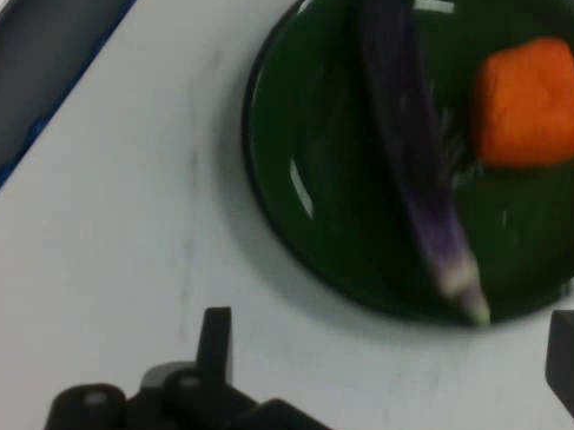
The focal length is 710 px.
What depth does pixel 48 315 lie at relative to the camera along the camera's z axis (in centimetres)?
39.5

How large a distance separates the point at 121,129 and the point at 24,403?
0.539 feet

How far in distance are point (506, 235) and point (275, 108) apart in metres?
0.15

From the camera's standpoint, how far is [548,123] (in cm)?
38.7

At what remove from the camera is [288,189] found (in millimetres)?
404

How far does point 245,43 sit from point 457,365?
0.23 metres

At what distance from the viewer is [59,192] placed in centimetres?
41.6

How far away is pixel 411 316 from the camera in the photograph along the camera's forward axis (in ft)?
1.24

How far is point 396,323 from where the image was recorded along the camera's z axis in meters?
0.39

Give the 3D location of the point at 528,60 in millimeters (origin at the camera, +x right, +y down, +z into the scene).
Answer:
(132, -85, 395)

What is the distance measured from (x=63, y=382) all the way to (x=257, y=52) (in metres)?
0.23

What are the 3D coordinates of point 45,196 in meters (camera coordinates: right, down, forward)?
(-0.141, -0.011, 0.416)

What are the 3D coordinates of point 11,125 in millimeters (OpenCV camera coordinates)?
(-181, -59, 466)

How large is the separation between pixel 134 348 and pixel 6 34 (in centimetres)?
21.7

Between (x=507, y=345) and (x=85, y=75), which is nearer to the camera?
(x=507, y=345)

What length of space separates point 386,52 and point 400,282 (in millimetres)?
132

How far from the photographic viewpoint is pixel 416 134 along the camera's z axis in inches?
15.37

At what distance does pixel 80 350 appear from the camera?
38.9 cm

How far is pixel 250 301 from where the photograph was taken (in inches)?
15.62

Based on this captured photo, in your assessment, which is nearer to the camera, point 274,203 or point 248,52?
point 274,203
